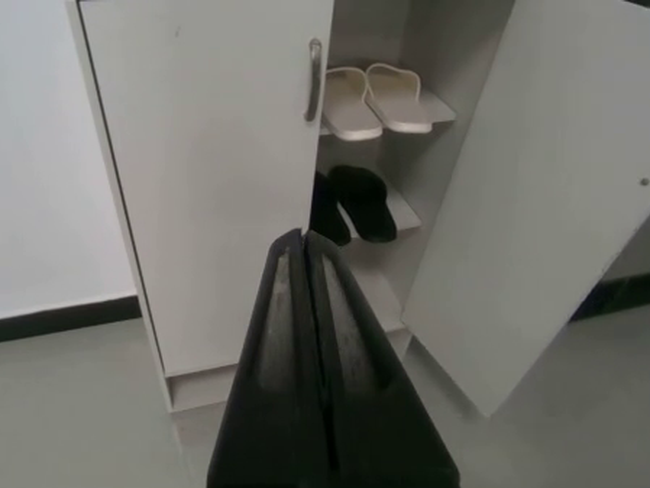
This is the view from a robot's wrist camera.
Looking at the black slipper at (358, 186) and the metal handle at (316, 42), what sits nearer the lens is the metal handle.
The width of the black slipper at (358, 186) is 10 centimetres.
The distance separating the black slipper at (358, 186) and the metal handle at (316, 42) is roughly 47 centimetres.
